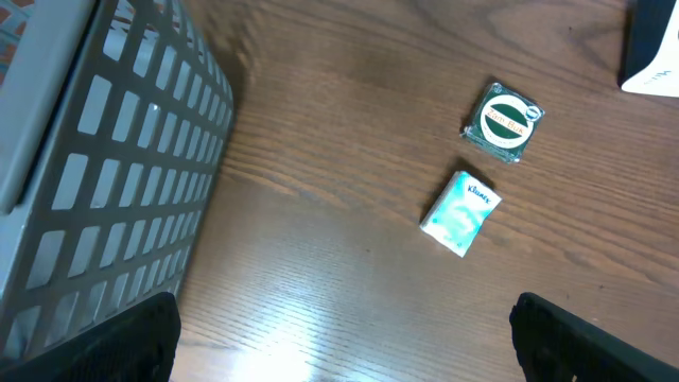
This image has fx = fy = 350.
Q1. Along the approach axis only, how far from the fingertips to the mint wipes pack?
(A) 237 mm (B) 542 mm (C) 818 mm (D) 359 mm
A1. A

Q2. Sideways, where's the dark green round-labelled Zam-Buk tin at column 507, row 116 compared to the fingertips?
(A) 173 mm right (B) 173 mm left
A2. A

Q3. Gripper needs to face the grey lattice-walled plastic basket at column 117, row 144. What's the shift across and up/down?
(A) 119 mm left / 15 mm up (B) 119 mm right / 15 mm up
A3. A

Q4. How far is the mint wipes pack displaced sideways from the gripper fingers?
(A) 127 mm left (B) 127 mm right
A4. B

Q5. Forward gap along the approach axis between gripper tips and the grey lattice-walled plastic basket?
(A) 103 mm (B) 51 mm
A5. A

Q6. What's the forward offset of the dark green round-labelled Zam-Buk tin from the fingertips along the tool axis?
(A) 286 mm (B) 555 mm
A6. A

